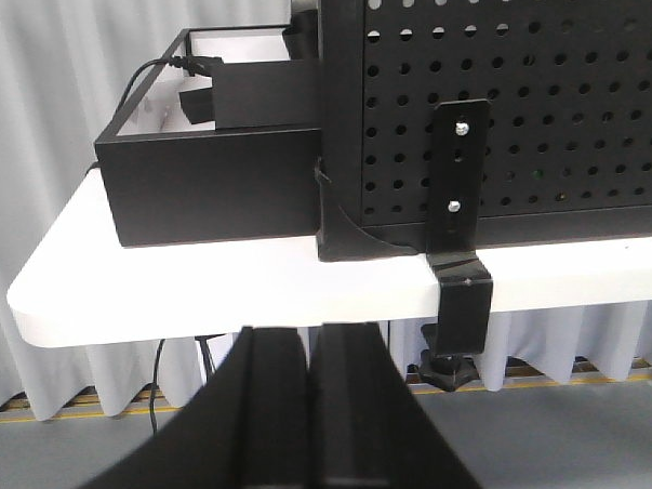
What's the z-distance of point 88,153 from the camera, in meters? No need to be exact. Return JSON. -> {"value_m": 1.02}
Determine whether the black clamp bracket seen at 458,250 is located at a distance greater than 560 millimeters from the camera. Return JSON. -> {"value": false}
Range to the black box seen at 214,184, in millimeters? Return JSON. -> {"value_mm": 319}
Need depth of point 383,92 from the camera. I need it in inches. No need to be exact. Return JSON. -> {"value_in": 11}
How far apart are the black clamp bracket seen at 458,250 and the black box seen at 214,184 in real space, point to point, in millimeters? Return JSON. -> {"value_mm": 151}
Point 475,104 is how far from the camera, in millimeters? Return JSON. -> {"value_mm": 276}
